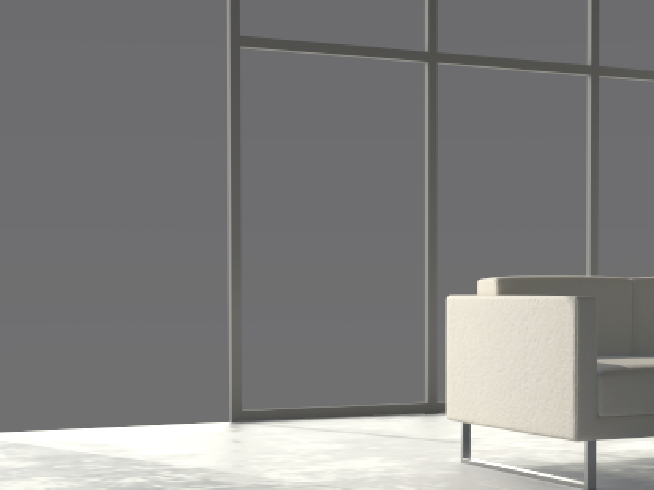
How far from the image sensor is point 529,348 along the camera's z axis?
4410 mm

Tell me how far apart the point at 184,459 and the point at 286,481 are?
0.71m

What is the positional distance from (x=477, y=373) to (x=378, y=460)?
54cm

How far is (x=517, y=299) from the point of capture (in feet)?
14.7

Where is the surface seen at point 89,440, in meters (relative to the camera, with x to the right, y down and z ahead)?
(-0.97, 0.80, 5.70)

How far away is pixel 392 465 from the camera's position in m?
4.82

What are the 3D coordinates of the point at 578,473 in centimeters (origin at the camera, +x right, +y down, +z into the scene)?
(84, 76, 459)

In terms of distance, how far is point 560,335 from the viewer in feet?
14.0

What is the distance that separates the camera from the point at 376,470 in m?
4.70

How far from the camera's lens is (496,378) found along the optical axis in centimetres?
459

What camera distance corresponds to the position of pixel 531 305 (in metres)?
4.41

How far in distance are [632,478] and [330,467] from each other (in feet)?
3.37

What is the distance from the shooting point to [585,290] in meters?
4.90

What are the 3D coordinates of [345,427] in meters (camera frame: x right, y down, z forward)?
(0.08, 0.81, 6.17)

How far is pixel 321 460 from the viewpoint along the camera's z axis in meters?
4.97

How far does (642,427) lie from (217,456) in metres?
1.64
